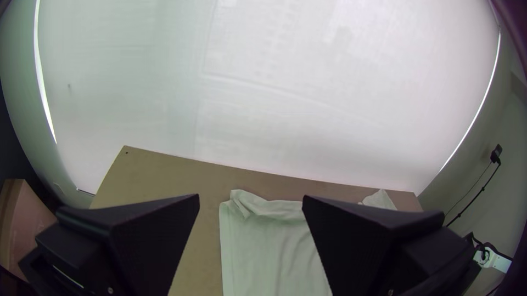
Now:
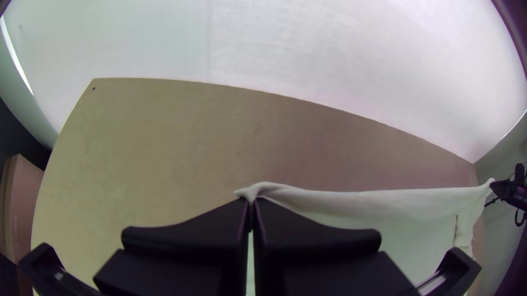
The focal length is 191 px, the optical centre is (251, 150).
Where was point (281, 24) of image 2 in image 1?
[235, 132]
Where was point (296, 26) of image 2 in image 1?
[242, 133]
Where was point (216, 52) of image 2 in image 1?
[203, 145]
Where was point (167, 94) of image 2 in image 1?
[177, 165]
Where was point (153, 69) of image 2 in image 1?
[167, 149]
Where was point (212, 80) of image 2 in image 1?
[200, 159]
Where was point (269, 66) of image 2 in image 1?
[230, 152]
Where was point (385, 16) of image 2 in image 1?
[290, 120]
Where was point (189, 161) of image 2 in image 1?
hidden
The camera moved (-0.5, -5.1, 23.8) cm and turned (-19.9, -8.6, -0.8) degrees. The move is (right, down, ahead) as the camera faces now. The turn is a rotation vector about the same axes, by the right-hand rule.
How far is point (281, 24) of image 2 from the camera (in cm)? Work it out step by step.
Same point in image 1: (235, 132)
Lens distortion: too large to triangulate
Depth ~ 18.8 cm
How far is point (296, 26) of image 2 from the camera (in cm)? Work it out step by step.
Same point in image 1: (242, 133)
Lens distortion: too large to triangulate
Depth ~ 18.7 cm
